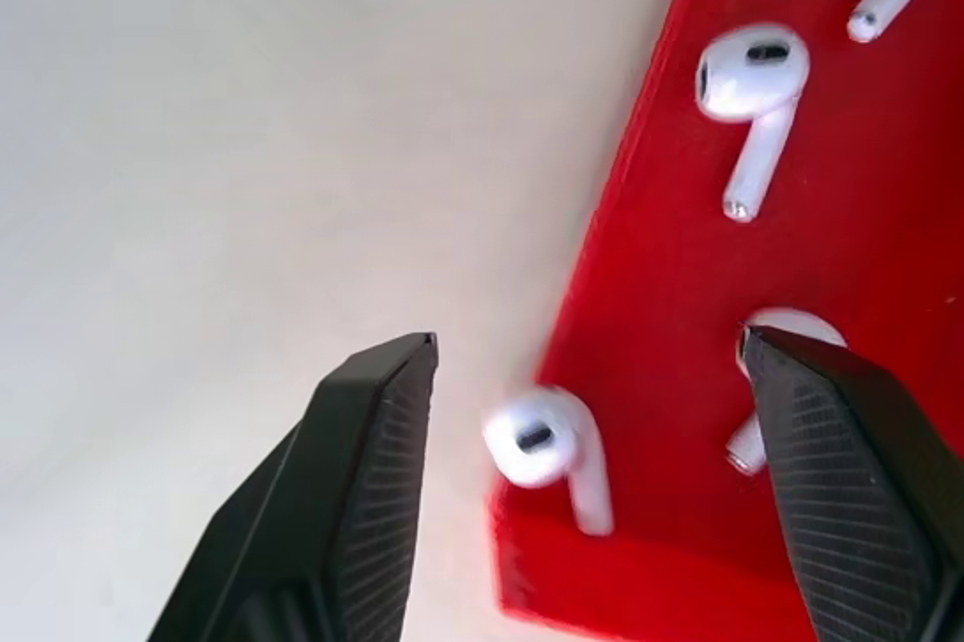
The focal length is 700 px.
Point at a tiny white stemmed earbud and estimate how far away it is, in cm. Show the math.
Location: (543, 437)
Endpoints: (542, 486), (592, 415)
Apparent span = sqrt((592 - 542)^2 + (486 - 415)^2) = 87 px
Actual span: about 1.7 cm
Depth = focal length * actual span / apparent span = 700 * 1.7 / 87 = 13.7 cm
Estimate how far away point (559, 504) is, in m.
0.15
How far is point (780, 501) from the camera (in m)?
0.09
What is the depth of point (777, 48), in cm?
12.9
